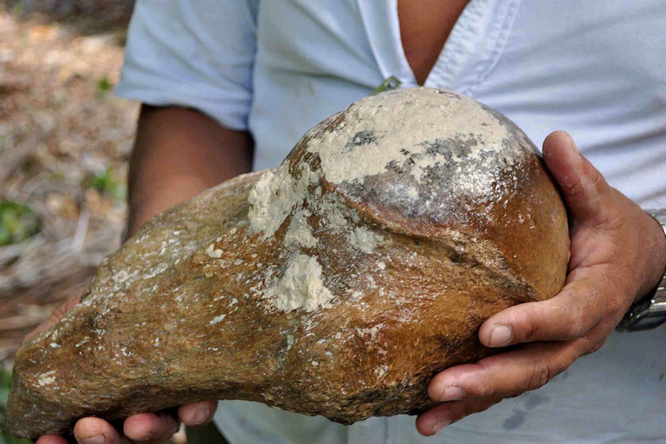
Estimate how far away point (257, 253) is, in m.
0.501
